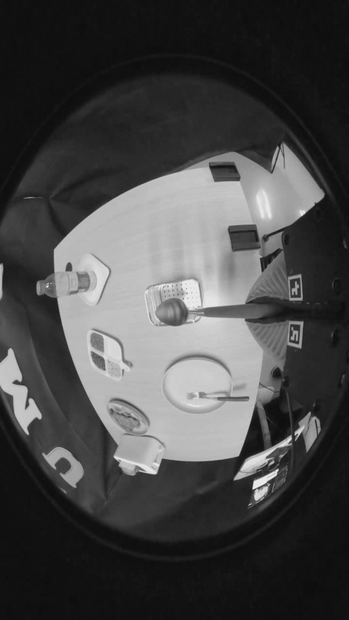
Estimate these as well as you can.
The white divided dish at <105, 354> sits 43.2 centimetres from the camera.
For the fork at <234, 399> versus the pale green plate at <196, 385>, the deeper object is the pale green plate.
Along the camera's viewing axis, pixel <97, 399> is 53.4 centimetres out.
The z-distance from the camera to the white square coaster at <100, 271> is 38.3 centimetres.
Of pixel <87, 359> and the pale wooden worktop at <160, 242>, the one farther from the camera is pixel <87, 359>.
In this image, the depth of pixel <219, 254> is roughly 31.2 centimetres.
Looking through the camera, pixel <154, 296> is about 29.6 centimetres away.
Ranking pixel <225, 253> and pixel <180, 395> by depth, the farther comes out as pixel <180, 395>.
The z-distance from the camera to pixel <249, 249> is 28.3 centimetres.
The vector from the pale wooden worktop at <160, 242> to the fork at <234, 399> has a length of 44.3 centimetres.
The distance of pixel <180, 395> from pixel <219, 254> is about 39.7 centimetres.
